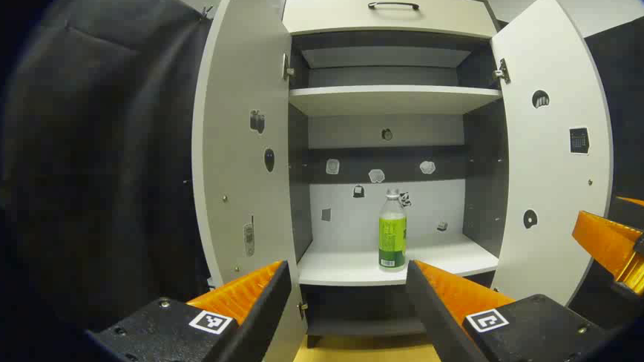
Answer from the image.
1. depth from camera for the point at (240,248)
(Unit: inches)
10in or so.
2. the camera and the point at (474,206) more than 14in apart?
yep
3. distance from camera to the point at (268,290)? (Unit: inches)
It's about 5in away.
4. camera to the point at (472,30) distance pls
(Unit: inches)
About 13in.
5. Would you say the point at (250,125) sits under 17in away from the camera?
yep
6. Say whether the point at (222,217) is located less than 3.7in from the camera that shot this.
nope
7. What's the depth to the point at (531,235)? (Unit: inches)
Depth: 11in.
